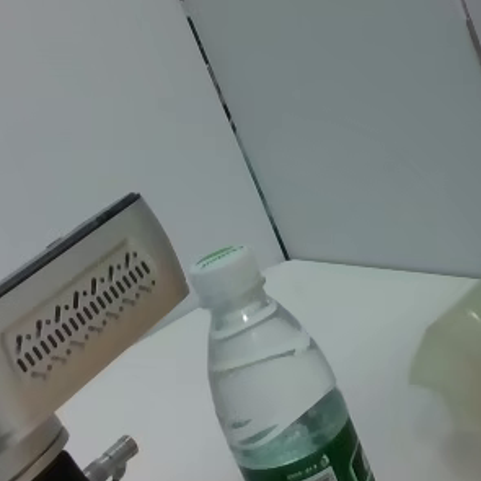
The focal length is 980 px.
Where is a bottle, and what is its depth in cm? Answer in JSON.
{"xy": [291, 439], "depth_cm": 45.9}
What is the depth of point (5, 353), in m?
0.361
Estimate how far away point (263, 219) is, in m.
1.074
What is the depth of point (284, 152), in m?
0.990
